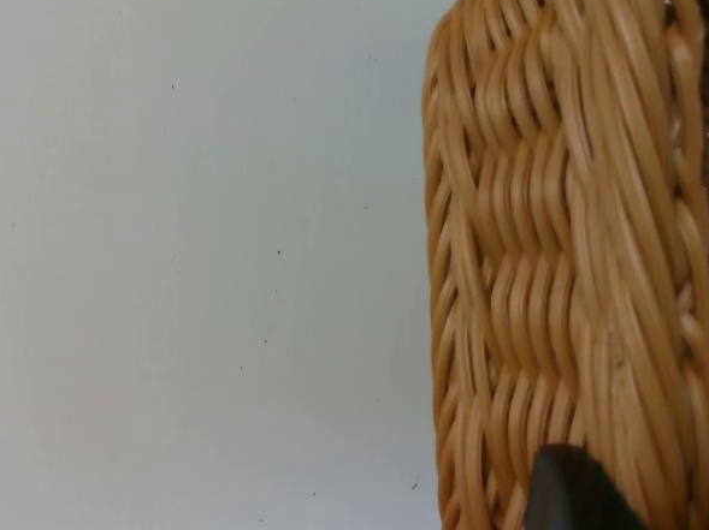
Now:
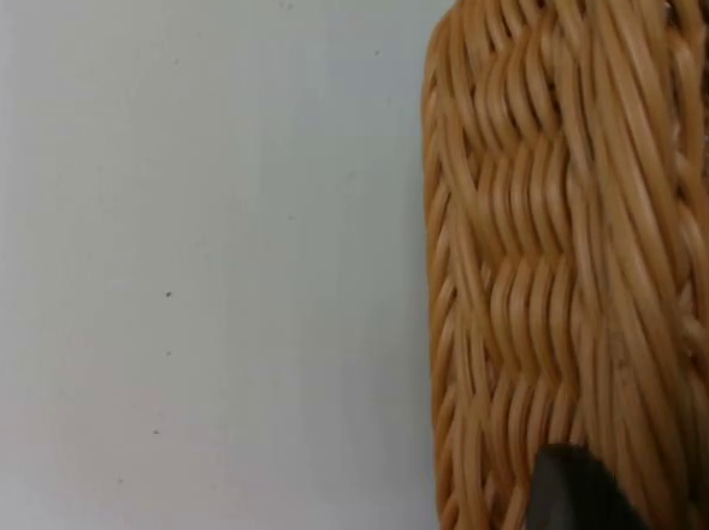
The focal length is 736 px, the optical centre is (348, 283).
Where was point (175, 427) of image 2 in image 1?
[279, 339]
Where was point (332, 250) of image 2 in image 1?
[395, 228]
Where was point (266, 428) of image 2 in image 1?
[342, 349]
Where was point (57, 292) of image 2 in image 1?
[207, 243]
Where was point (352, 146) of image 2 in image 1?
[413, 153]
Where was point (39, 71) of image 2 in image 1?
[201, 102]
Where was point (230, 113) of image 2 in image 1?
[324, 130]
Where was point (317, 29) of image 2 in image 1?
[389, 70]
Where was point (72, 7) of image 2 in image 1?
[223, 61]
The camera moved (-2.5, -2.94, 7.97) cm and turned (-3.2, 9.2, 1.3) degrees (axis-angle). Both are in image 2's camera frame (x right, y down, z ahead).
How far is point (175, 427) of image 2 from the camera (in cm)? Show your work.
Match in image 1: (279, 339)
Lens distortion: small
Without the rotation = (279, 339) rotated by (3.2, -9.2, -1.3) degrees = (158, 302)
Parallax in y = 302 − 427 = -125 px
Pixels from centre = 302 − 283 = 19 px
Depth = (focal length × move down − pixels from centre × move ahead) / parallax = (736 × (-2.94) − 19 × 7.97) / (-125) = (-2163.84 − 151.43) / (-125) = -2315.27 / (-125) = 18.5 cm
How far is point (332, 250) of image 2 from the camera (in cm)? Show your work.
Match in image 1: (395, 228)
Lens distortion: small
Without the rotation = (395, 228) rotated by (3.2, -9.2, -1.3) degrees = (275, 186)
Parallax in y = 186 − 250 = -64 px
Pixels from centre = 186 − 283 = -97 px
Depth = (focal length × move down − pixels from centre × move ahead) / parallax = (736 × (-2.94) − (-97) × 7.97) / (-64) = (-2163.84 − (-773.09)) / (-64) = -1390.75 / (-64) = 21.7 cm
